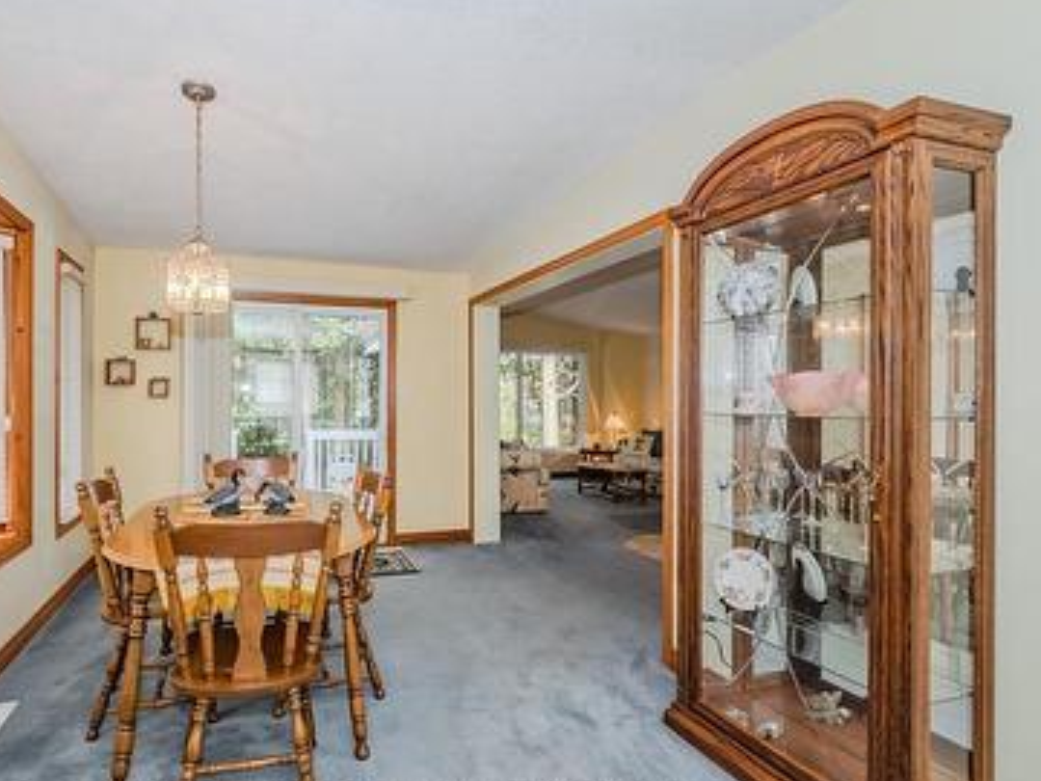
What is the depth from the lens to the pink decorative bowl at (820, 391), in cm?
196.8
